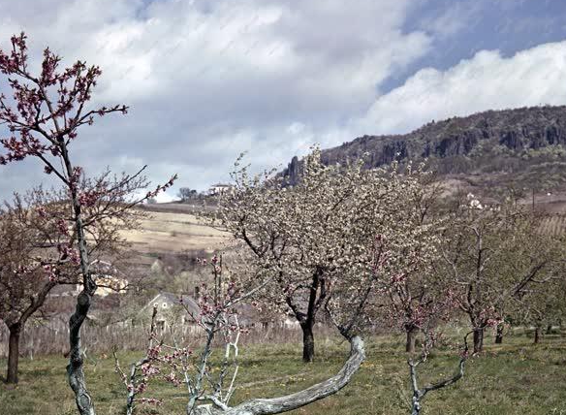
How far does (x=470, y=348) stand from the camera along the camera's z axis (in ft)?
93.8

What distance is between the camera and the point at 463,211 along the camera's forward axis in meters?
37.1

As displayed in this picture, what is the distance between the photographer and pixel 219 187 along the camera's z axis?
32.7 meters

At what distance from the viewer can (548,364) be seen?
21.9 m

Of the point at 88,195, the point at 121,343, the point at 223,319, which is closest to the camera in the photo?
the point at 88,195

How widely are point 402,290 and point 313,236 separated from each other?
5446 millimetres

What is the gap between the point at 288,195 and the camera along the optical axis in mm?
31804

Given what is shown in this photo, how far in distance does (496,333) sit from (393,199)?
10.4 m

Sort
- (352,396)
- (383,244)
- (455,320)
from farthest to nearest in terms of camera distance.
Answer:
(455,320), (352,396), (383,244)

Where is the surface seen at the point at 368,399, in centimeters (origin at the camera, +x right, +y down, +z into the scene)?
(260, 580, 1628)

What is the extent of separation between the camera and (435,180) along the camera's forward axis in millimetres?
35350

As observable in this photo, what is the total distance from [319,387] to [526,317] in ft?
82.9

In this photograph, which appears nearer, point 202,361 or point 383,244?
point 202,361

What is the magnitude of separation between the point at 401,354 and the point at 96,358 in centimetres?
1840

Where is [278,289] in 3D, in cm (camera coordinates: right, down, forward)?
(-23, 437, 2848)

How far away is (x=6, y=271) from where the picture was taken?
21.8 meters

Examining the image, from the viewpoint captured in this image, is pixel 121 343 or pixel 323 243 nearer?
pixel 323 243

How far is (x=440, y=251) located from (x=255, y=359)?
12660 mm

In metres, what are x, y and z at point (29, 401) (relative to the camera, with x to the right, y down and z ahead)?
(-8.87, 6.81, 18.58)

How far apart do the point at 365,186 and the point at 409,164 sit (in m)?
4.57

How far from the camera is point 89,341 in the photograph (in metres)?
36.9

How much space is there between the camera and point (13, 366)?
23067 mm
